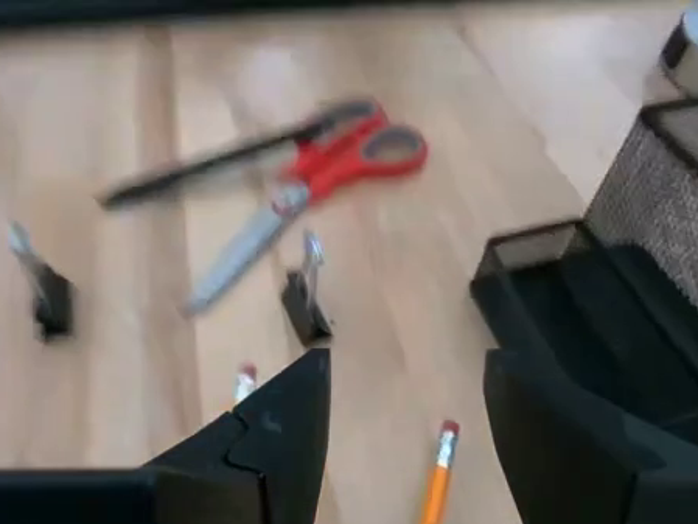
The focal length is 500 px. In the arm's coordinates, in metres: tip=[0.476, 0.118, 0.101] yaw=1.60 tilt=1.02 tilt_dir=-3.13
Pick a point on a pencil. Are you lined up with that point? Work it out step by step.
Pencil: pixel (434, 498)
Going straight down, the gripper lands at: (380, 502)
Gap right in the picture ≈ 0.021 m
Gap up in the picture ≈ 0.001 m
Picture right, in the arm's axes = (cos(yaw), sin(yaw)) = (cos(1.60), sin(1.60)) = (-0.029, 1.000)
Picture up, in the arm's axes = (-sin(yaw), cos(yaw)) = (-1.000, -0.029)
Move = gap right × picture right + gap up × picture up = 0.021 × (-0.029, 1.000) + 0.001 × (-1.000, -0.029) = (-0.002, 0.021) m
New position = tip + move = (0.476, 0.118) + (-0.002, 0.021) = (0.474, 0.139) m
Distance to move = √((-0.002)² + 0.021²) = 0.021 m
Lined up (within 0.02 m)? 0.021 ≥ 0.02, so no
